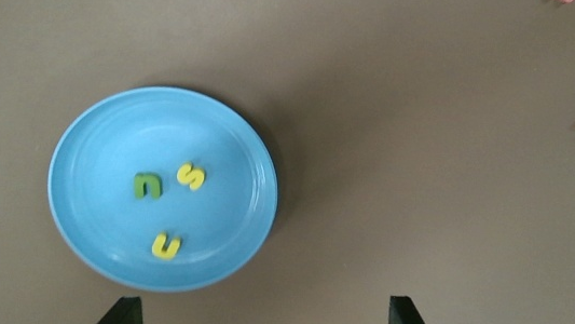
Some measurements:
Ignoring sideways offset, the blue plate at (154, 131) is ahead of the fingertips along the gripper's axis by 214 mm.
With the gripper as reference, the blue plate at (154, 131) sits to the left.
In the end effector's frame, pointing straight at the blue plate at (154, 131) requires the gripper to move up.
